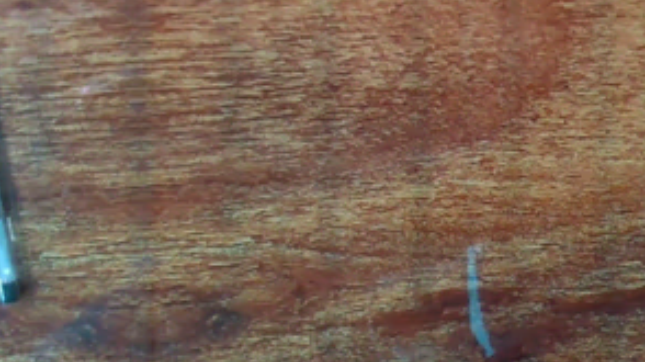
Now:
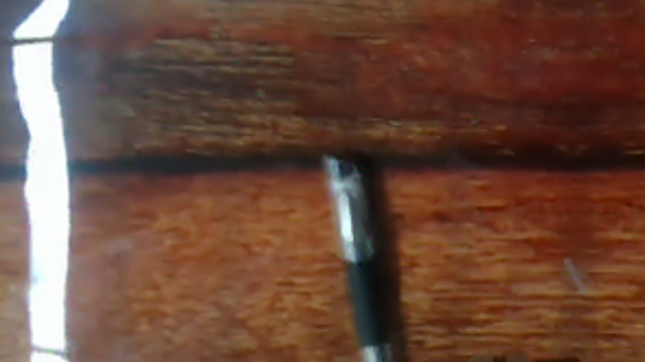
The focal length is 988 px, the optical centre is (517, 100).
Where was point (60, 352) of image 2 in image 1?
out of view
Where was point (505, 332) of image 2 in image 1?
[79, 95]
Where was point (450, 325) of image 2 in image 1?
[34, 92]
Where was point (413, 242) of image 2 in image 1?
[1, 27]
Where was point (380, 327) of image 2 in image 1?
out of view
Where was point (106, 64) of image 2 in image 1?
out of view
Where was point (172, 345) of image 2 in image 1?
out of view
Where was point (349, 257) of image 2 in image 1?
out of view
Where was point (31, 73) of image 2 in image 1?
out of view
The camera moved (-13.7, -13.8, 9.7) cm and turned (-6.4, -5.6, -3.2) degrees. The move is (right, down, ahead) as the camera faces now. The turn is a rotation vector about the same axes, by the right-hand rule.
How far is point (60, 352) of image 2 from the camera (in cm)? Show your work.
In image 1: out of view, so can't triangulate
Depth ≈ 35.1 cm
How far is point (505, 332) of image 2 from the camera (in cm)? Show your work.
In image 1: (79, 95)
Lens distortion: small
With the camera's turn undone = (79, 95) rotated by (6.4, 5.6, 3.2) degrees = (191, -35)
Shift in y = -35 − 332 = -367 px
Pixels from centre = -35 − 100 = -135 px
Depth = (focal length × move down − pixels from centre × move ahead) ÷ shift = (988 × (-13.8) − (-135) × 9.7) ÷ (-367) = (-13634.4 − (-1309.5)) ÷ (-367) = -12324.9 ÷ (-367) = 33.6 cm
